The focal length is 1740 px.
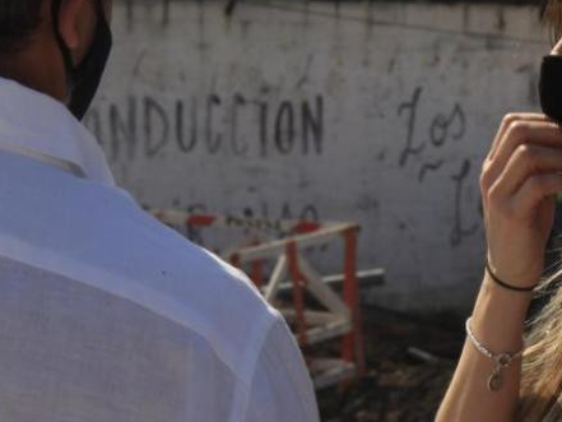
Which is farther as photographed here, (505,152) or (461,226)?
(461,226)

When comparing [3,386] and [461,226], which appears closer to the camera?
[3,386]

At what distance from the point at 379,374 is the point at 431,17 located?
15.1ft

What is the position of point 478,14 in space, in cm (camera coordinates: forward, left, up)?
(1632, -186, 185)

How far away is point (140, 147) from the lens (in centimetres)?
1559

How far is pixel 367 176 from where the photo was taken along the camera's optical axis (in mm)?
16117

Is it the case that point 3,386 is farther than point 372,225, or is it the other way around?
point 372,225

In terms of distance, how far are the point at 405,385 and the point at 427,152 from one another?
440 centimetres

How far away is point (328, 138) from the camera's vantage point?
16.0 m

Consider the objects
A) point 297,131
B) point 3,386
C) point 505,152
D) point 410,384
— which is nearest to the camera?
point 3,386

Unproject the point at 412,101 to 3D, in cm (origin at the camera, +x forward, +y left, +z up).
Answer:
(1623, -122, 102)

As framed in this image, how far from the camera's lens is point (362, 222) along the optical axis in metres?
16.1

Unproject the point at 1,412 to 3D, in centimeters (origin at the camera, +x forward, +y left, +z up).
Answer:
(147, 23, -16)

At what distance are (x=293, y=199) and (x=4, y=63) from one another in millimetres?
14361

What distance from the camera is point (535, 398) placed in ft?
8.79

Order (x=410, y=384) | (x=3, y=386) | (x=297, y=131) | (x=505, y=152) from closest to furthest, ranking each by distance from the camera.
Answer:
(x=3, y=386) < (x=505, y=152) < (x=410, y=384) < (x=297, y=131)

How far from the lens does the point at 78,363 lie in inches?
58.2

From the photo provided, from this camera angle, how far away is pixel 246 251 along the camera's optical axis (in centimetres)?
1215

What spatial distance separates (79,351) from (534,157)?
1.27 metres

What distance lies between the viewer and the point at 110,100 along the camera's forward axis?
1548 cm

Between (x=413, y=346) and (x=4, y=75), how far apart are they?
41.2ft

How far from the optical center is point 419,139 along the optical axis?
16.2 metres

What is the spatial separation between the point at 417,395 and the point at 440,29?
529 cm
